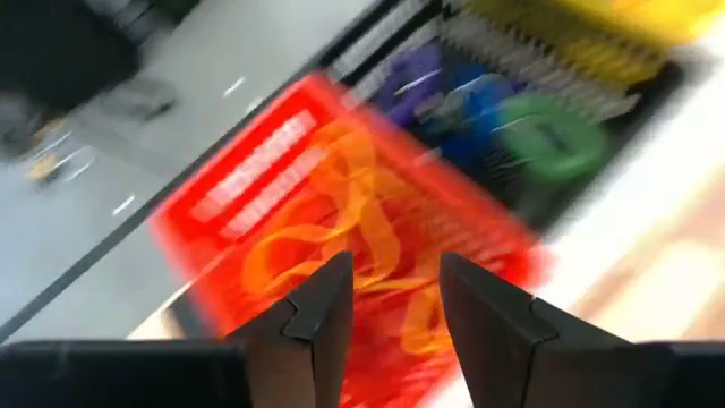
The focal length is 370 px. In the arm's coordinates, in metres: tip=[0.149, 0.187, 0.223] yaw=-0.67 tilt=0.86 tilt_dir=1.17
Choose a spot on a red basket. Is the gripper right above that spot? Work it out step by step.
Red basket: pixel (339, 227)
Where the gripper would land: (435, 319)
Gap right in the picture ≈ -0.048 m
Gap up in the picture ≈ 0.049 m
Picture right, in the arm's axes = (cos(yaw), sin(yaw)) = (cos(-0.67), sin(-0.67)) = (0.784, -0.621)
Picture up, in the arm's axes = (-sin(yaw), cos(yaw)) = (0.621, 0.784)
Move = gap right × picture right + gap up × picture up = -0.048 × (0.784, -0.621) + 0.049 × (0.621, 0.784) = (-0.007, 0.068) m
New position = tip + move = (0.149, 0.187) + (-0.007, 0.068) = (0.142, 0.255) m
Distance to move = √((-0.007)² + 0.068²) = 0.068 m
Lined up (within 0.02 m)? 0.068 ≥ 0.02, so no
